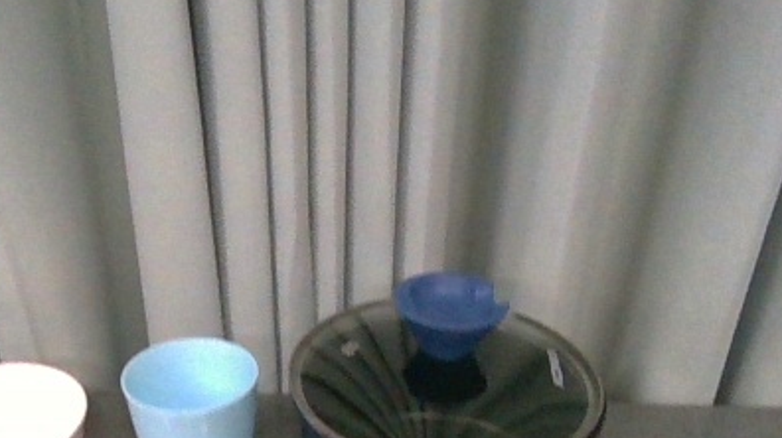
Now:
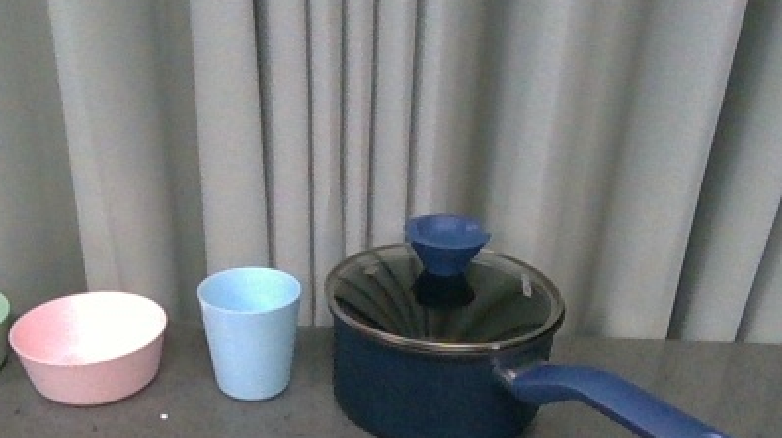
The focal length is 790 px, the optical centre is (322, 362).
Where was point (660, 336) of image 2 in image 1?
[708, 400]
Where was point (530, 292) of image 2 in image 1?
[560, 379]
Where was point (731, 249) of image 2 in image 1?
out of view
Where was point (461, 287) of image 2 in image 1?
[468, 373]
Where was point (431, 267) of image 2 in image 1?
[429, 346]
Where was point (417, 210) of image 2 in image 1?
[408, 253]
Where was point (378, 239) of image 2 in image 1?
[357, 292]
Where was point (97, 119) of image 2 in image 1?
out of view
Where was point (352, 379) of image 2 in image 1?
out of view
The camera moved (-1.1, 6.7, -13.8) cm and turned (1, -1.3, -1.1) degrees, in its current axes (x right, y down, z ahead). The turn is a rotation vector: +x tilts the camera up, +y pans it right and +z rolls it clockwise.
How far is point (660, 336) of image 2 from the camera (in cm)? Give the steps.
In image 1: (708, 400)
Lens distortion: small
Without the rotation = (708, 400) rotated by (-1, 1.3, 1.1) degrees = (730, 422)
Shift in y = 422 - 336 = 86 px
Pixels from centre = 422 - 362 = 60 px
Depth = (focal length · move down - pixels from centre · move ahead) / shift = (790 · 6.7 - 60 · (-13.8)) / 86 = (5293 - (-828)) / 86 = 6121 / 86 = 71.2 cm
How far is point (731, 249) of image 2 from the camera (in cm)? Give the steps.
In image 1: out of view, so can't triangulate
Depth ≈ 64.9 cm
